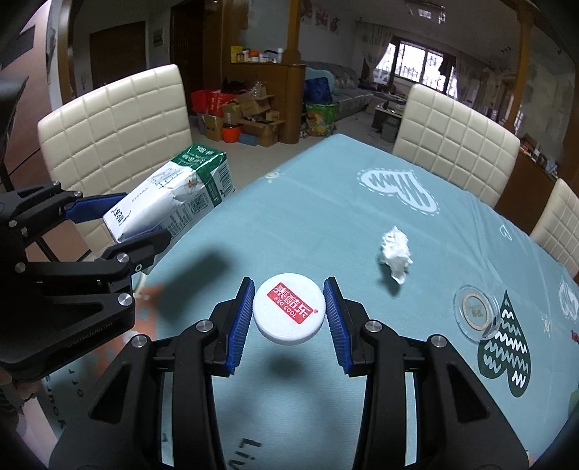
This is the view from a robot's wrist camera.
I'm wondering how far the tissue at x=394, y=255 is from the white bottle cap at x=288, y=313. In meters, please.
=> The distance from the white bottle cap at x=288, y=313 to the tissue at x=394, y=255 is 0.155 meters.
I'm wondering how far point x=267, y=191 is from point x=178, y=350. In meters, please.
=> The distance from point x=178, y=350 to point x=267, y=191 is 0.288 meters.
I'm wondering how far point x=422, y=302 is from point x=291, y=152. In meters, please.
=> The distance from point x=291, y=152 to point x=422, y=302 is 2.066 meters.
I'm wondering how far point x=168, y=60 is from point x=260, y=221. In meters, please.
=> The distance from point x=260, y=221 to point x=168, y=60 is 3.735 meters.
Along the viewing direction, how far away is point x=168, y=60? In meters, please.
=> Point x=168, y=60 appears at a camera distance of 2.267 meters.
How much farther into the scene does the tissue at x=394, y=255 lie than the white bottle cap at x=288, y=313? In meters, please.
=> Relative to the white bottle cap at x=288, y=313, the tissue at x=394, y=255 is further back by 0.107 meters.
